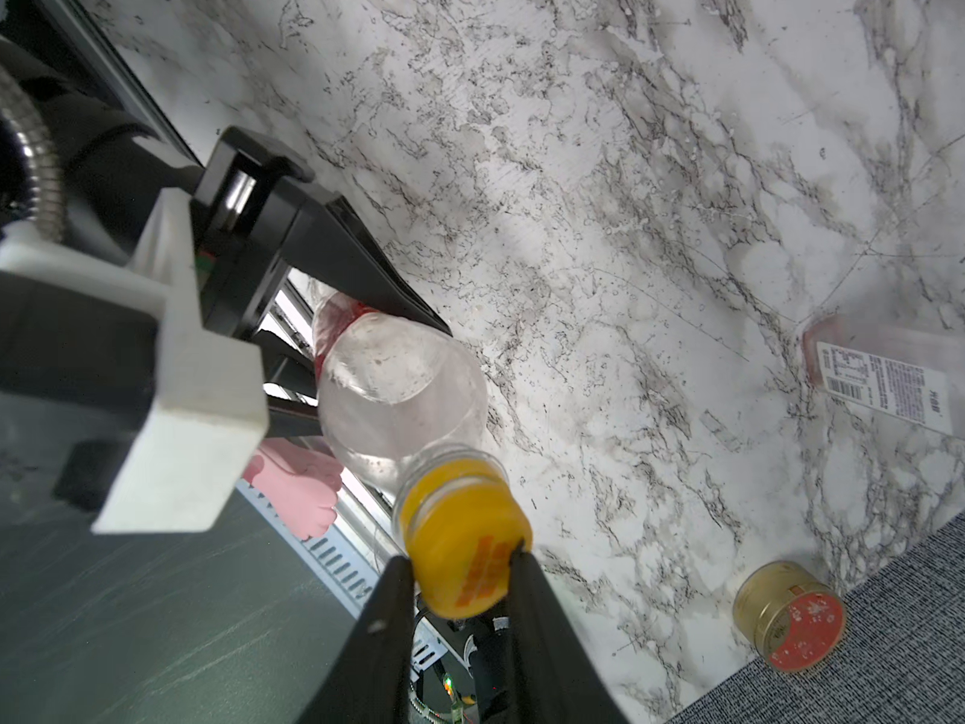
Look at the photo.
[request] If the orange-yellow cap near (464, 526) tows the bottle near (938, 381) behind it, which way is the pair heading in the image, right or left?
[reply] left
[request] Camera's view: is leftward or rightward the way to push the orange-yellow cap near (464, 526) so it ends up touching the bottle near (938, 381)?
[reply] rightward
